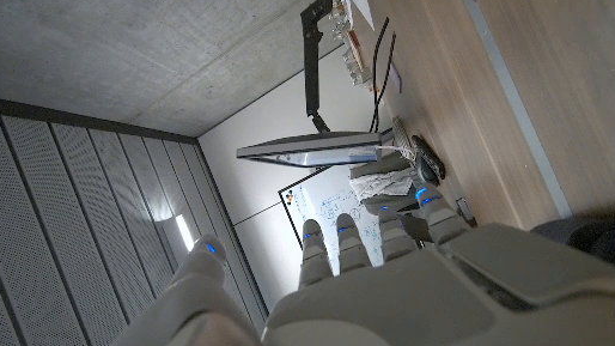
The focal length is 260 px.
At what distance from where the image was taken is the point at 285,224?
2452 millimetres

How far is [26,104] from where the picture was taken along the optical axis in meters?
1.330

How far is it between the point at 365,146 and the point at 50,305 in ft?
4.521

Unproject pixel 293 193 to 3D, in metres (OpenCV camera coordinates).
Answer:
(-0.116, 0.161, 2.164)

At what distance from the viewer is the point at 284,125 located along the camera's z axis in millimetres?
2486

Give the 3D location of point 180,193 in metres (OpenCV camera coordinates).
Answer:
(-1.024, 0.156, 2.096)

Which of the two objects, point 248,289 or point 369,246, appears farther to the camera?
point 248,289

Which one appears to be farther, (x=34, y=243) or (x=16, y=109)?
(x=16, y=109)

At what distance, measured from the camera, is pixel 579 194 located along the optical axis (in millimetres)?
217

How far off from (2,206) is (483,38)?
5.309 feet

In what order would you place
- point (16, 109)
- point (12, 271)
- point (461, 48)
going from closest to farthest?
1. point (461, 48)
2. point (12, 271)
3. point (16, 109)

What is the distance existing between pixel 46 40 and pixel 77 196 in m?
0.665

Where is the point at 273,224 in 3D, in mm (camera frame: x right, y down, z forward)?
(-328, 457, 2479)

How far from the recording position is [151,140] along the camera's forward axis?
2.050 m

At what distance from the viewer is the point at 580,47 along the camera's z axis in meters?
0.173

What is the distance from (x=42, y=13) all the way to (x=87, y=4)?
0.153m

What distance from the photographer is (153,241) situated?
1.667 metres

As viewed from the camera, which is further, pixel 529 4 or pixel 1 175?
pixel 1 175

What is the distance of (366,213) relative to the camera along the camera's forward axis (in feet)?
6.640

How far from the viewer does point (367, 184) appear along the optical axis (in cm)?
156.7

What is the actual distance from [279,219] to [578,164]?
234.6 cm

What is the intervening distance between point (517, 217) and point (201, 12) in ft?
4.921

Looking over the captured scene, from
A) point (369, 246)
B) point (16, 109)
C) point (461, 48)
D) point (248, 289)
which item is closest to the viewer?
point (461, 48)
